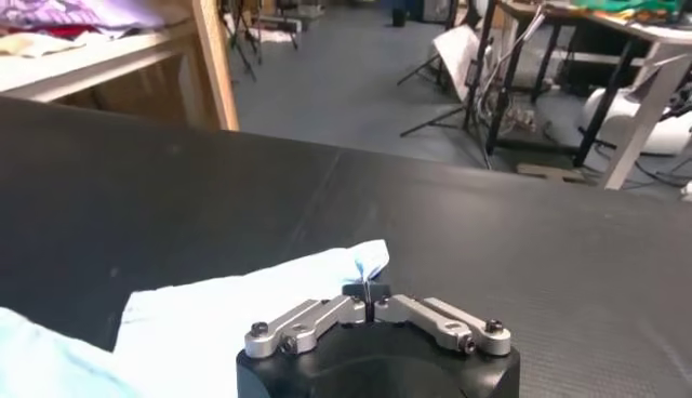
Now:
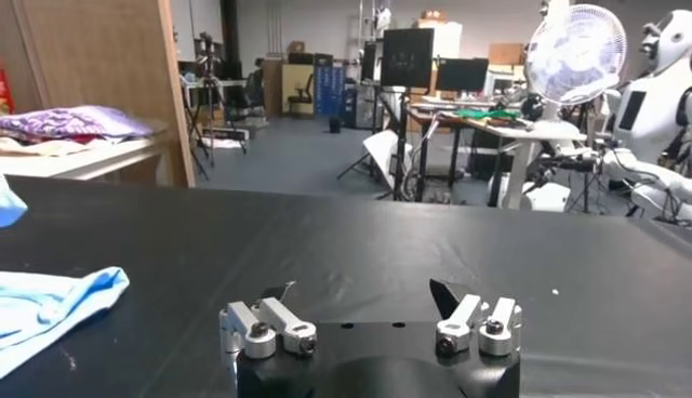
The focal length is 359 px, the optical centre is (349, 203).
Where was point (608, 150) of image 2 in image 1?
out of view
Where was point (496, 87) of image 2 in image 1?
out of view
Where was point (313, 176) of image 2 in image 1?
[370, 80]
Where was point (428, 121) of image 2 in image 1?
[529, 15]
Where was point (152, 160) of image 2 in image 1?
[173, 62]
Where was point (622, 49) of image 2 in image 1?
out of view
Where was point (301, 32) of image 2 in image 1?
out of view
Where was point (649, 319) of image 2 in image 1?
out of view
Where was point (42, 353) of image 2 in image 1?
out of view
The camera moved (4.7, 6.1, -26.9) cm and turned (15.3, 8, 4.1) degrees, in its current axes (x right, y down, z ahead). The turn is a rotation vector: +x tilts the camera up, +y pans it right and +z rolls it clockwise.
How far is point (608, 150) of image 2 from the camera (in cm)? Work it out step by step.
In image 1: out of view, so can't triangulate
Estimated depth ~ 130.9 cm
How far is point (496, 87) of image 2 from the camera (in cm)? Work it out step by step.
In image 1: out of view, so can't triangulate
Estimated depth ~ 478.7 cm
